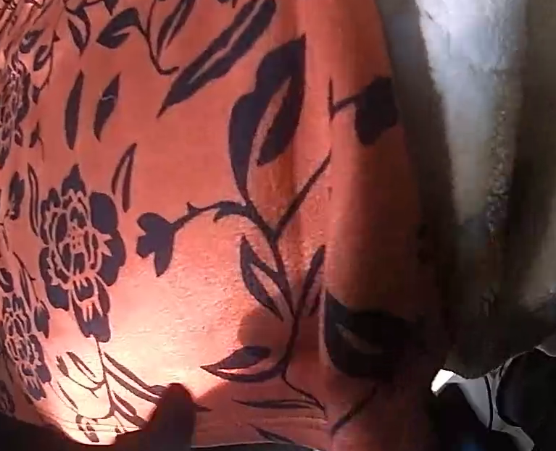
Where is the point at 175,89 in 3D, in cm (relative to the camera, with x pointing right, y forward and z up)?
(-3.0, 12.4, 4.0)

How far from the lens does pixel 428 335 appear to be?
0.091 metres

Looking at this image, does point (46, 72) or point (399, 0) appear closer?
point (399, 0)

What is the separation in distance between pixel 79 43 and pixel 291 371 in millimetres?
167

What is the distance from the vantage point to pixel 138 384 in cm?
16.3

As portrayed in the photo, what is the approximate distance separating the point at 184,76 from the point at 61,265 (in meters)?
0.110

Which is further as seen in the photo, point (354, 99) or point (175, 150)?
point (175, 150)

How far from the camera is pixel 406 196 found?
0.272ft

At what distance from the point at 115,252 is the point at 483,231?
120 millimetres

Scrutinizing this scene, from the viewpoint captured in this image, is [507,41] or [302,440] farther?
[302,440]

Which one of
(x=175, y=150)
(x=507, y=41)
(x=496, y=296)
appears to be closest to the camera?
(x=507, y=41)

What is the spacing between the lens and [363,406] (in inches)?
3.52

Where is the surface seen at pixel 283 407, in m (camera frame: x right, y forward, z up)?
(0.001, 0.130, -0.056)

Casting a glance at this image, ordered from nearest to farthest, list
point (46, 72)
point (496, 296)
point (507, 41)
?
point (507, 41)
point (496, 296)
point (46, 72)

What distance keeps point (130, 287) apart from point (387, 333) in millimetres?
95

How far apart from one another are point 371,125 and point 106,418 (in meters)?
0.189

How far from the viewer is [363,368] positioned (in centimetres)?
8.8

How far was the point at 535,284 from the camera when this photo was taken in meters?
0.084

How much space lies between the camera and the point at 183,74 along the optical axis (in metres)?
0.122

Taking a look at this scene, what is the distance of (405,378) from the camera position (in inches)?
3.56

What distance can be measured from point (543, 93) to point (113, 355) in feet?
0.552

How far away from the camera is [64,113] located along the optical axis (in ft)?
0.596

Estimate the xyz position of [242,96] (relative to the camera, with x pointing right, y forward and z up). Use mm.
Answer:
(-9, 104, 31)
